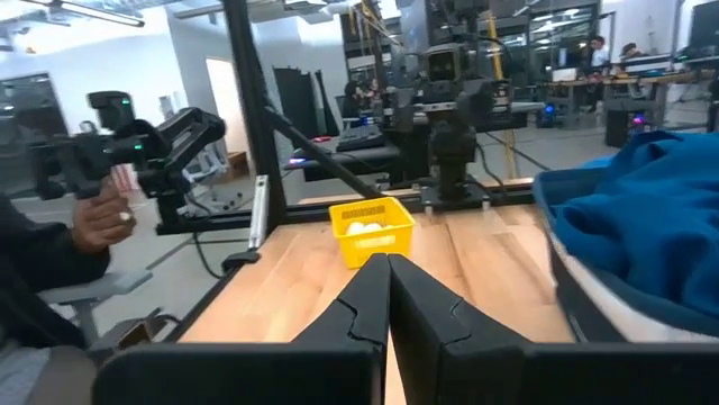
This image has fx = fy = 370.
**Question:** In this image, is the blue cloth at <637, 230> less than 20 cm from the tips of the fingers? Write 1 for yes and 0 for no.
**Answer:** 1

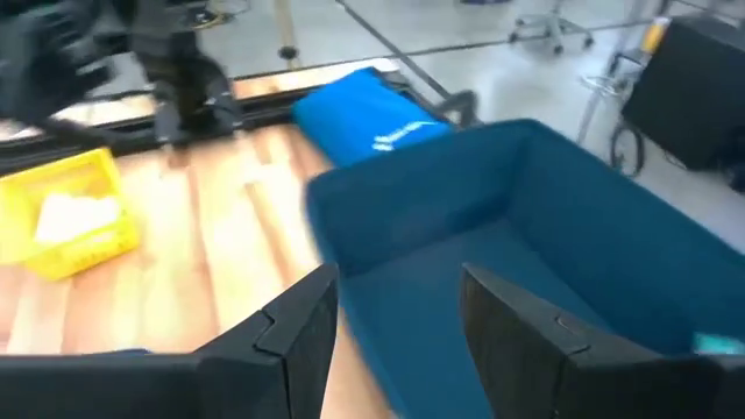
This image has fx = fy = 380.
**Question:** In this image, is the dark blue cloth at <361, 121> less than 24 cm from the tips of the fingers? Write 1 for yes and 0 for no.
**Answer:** 0

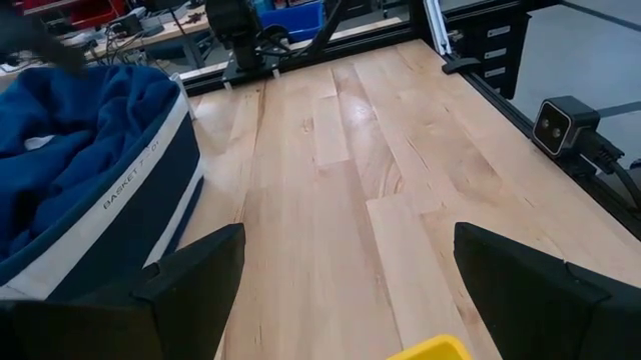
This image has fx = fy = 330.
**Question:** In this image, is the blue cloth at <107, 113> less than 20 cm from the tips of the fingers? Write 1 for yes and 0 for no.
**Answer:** 0

